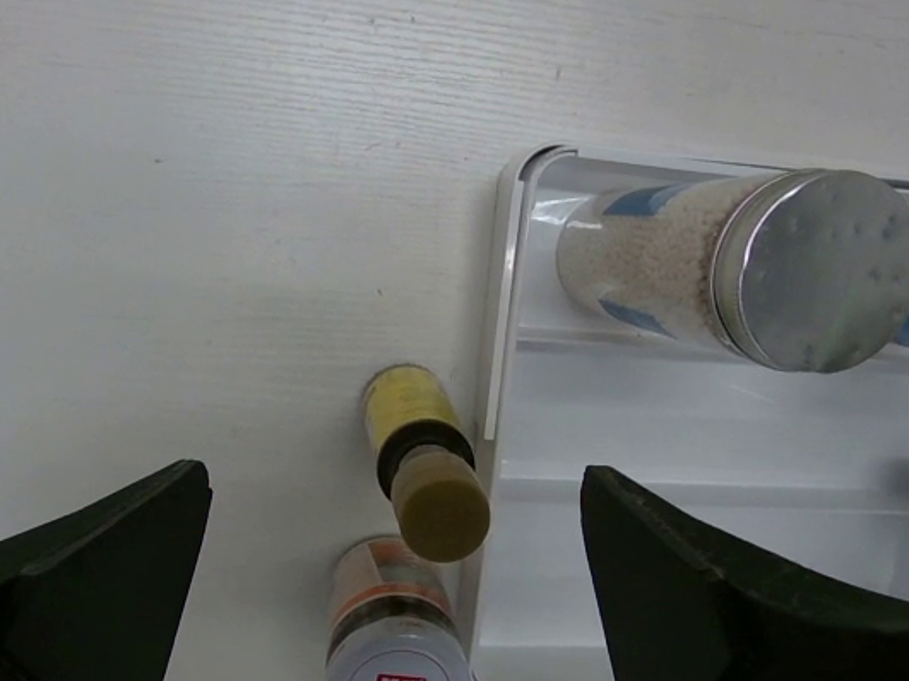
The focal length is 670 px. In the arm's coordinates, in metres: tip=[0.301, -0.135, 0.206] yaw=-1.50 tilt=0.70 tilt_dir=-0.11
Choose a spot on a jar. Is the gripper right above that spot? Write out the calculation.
Jar: at (791, 269)
Going straight down, the gripper lands at: (351, 363)
Error right in the picture ≈ 0.115 m
Error up in the picture ≈ 0.046 m
Picture right, in the arm's axes = (cos(yaw), sin(yaw)) = (cos(-1.50), sin(-1.50)) = (0.071, -0.997)
Picture up, in the arm's axes = (-sin(yaw), cos(yaw)) = (0.997, 0.071)
Move = error right * picture right + error up * picture up = 0.115 * (0.071, -0.997) + 0.046 * (0.997, 0.071) = (0.054, -0.111) m
New position = tip + move = (0.301, -0.135) + (0.054, -0.111) = (0.355, -0.246) m
Length of the move = sqrt(0.054^2 + (-0.111)^2) = 0.123 m
Lined up (within 0.02 m)? 0.123 >= 0.02, so no
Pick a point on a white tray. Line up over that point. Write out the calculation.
White tray: at (832, 469)
Going straight down, the gripper lands at: (351, 363)
Error right in the picture ≈ 0.268 m
Error up in the picture ≈ -0.064 m
Picture right, in the arm's axes = (cos(yaw), sin(yaw)) = (cos(-1.50), sin(-1.50)) = (0.071, -0.997)
Picture up, in the arm's axes = (-sin(yaw), cos(yaw)) = (0.997, 0.071)
Move = error right * picture right + error up * picture up = 0.268 * (0.071, -0.997) + (-0.064) * (0.997, 0.071) = (-0.045, -0.272) m
New position = tip + move = (0.301, -0.135) + (-0.045, -0.272) = (0.256, -0.407) m
Length of the move = sqrt((-0.045)^2 + (-0.272)^2) = 0.276 m
Lined up to begin with (within 0.02 m)? 0.276 >= 0.02, so no
